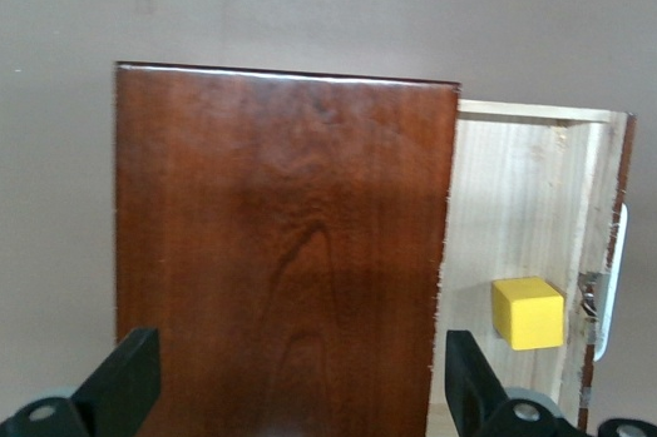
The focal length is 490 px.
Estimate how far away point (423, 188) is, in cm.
37.3
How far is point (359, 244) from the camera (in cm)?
37.9
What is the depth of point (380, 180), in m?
0.37
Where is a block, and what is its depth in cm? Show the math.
Location: (527, 306)
Edge pixels: (527, 278), (530, 348)
Apparent size = √((530 - 527)² + (348 - 278)²) = 70 px
Real size ≈ 6.4 cm
Distance = focal length · real size / apparent size = 490 · 6.4 / 70 = 44.8 cm
